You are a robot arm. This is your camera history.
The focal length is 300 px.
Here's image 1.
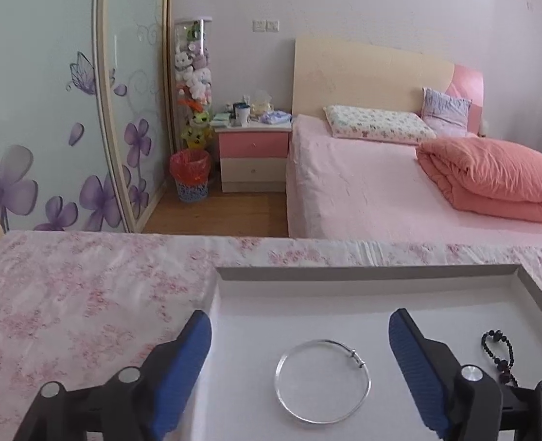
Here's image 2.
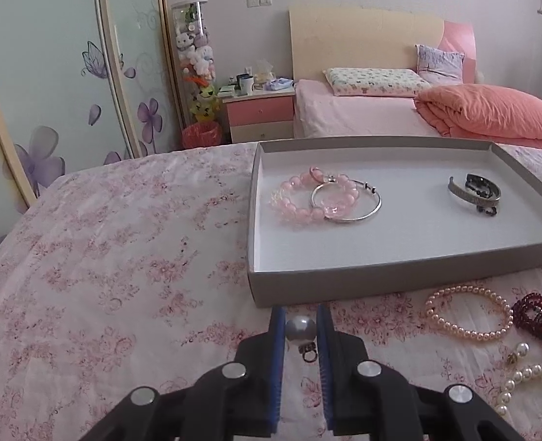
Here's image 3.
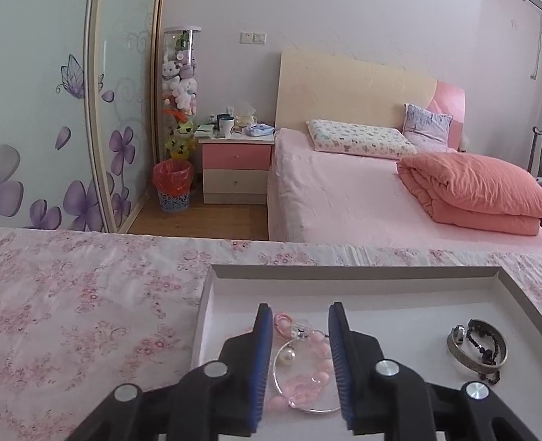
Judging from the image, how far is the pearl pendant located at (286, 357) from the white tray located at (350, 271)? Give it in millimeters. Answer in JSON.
{"result_mm": 104}
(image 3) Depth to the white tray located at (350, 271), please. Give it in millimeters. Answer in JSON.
{"result_mm": 268}
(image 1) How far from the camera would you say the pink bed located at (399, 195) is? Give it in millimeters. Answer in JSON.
{"result_mm": 1097}
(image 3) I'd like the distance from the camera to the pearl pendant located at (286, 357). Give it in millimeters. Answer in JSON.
{"result_mm": 206}
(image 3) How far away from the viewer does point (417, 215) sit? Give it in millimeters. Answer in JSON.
{"result_mm": 1129}
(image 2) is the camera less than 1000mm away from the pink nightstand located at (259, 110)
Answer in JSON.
{"result": false}
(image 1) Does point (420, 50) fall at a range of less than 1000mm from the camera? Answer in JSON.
{"result": false}
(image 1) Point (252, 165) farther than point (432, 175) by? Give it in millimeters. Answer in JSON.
{"result_mm": 662}
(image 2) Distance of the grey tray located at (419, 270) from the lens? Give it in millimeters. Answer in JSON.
{"result_mm": 178}
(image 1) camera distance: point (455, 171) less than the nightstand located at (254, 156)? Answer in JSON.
{"result": true}
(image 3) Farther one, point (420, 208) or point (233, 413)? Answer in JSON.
{"result": "point (420, 208)"}
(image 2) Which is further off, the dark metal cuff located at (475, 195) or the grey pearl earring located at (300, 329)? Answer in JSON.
{"result": "dark metal cuff"}
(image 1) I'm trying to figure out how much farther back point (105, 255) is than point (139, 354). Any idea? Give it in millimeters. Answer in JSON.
{"result_mm": 107}
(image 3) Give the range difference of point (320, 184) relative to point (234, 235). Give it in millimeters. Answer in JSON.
{"result_mm": -409}
